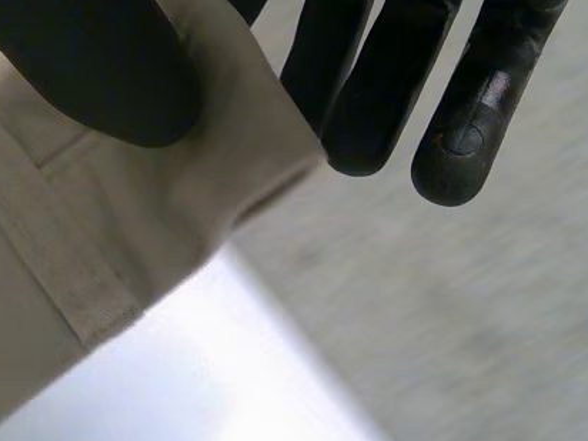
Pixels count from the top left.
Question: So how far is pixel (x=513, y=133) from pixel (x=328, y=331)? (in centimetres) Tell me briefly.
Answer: Measured point to point, pixel (x=513, y=133) and pixel (x=328, y=331) are 28.8 centimeters apart.

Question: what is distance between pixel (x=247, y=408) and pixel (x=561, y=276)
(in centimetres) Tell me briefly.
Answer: As the crow flies, pixel (x=247, y=408) to pixel (x=561, y=276) is 32.5 centimeters.

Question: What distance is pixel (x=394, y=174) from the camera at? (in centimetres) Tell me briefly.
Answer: Pixel (x=394, y=174) lies at roughly 59.7 centimeters from the camera.

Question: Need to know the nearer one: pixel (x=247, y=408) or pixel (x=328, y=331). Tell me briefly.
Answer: Comparing pixel (x=247, y=408) and pixel (x=328, y=331), the smaller distance from the camera belongs to pixel (x=247, y=408).

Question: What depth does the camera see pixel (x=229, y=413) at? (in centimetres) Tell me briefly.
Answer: The distance between the lens and pixel (x=229, y=413) is 50.0 centimeters.

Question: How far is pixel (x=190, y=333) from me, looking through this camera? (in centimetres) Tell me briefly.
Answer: Pixel (x=190, y=333) appears at a camera distance of 52.9 centimeters.

